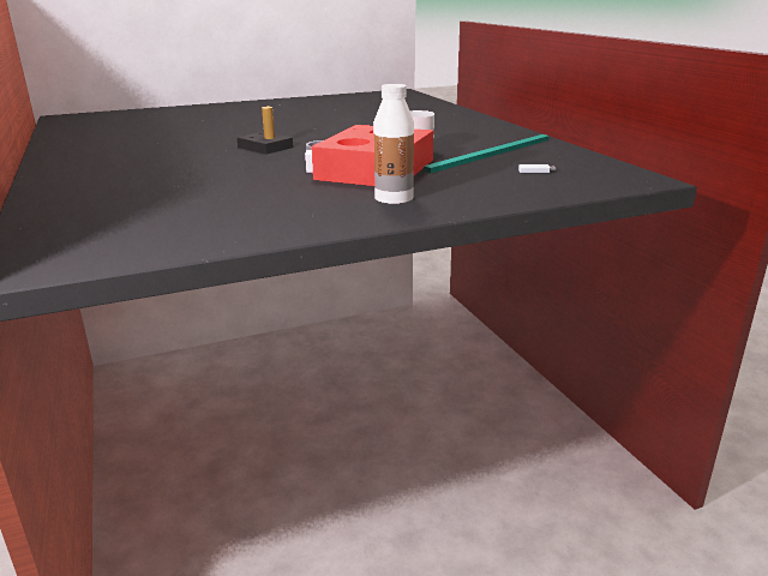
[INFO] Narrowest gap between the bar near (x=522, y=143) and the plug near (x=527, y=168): 79 mm
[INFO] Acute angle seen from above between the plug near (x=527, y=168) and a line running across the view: 2 degrees
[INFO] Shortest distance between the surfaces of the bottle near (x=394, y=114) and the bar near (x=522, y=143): 100 mm
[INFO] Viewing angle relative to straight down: 64 degrees
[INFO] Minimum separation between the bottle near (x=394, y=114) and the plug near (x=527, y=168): 189 mm
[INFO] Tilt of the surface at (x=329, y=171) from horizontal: 90 degrees
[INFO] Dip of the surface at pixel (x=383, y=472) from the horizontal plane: 0 degrees
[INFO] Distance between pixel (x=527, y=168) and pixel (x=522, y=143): 158 mm
